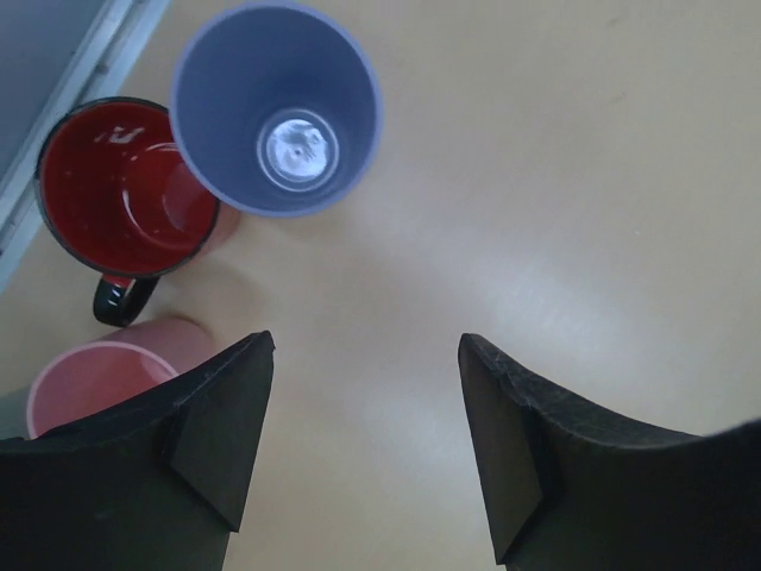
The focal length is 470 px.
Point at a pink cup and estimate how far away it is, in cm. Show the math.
Position in the image: (101, 374)
Edge pixels: (27, 403), (205, 332)
Size in pixels = sqrt((205 - 27)^2 + (403 - 332)^2) = 192 px
True size ≈ 11.2 cm
Distance = focal length * true size / size in pixels = 470 * 11.2 / 192 = 27.4 cm
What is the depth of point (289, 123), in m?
0.308
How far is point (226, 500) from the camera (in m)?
0.108
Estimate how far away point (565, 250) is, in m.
0.347
